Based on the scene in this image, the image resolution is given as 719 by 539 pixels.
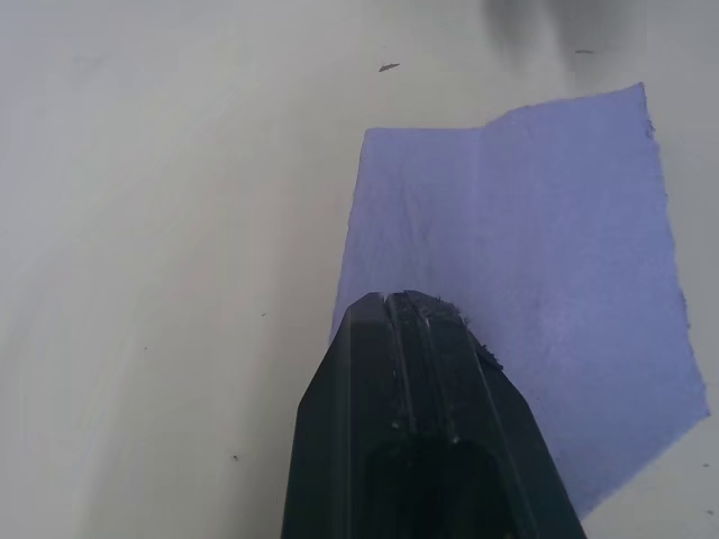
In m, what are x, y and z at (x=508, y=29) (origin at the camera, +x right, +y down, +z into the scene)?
(0.051, -0.083, 0.151)

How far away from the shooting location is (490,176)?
109 millimetres

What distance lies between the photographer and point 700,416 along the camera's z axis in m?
0.073

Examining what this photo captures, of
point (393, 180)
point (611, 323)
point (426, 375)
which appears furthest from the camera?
point (393, 180)

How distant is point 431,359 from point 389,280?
40 millimetres

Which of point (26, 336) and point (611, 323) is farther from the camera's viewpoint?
point (26, 336)

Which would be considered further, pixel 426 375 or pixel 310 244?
pixel 310 244

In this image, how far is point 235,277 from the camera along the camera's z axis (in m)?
0.116

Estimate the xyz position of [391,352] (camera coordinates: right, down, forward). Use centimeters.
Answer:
(0.5, 1.2, 6.6)

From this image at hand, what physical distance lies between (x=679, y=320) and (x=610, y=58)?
0.290 feet

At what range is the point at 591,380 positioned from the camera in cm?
8.1

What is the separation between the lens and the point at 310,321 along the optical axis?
10.4 cm

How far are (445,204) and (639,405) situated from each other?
58mm

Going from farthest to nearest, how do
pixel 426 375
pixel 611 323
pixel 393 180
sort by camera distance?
pixel 393 180 > pixel 611 323 > pixel 426 375

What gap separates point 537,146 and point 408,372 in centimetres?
7.5

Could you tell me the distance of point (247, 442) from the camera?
0.094 meters

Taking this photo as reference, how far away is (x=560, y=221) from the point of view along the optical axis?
97mm

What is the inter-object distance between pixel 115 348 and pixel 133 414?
20mm

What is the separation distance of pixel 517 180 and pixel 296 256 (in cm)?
5.8

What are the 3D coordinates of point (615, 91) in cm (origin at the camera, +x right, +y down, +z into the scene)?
(7.0, -4.8, 11.9)

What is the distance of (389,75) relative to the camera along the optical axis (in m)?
0.146

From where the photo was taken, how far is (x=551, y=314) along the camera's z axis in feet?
0.290

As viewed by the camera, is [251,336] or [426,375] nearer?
[426,375]
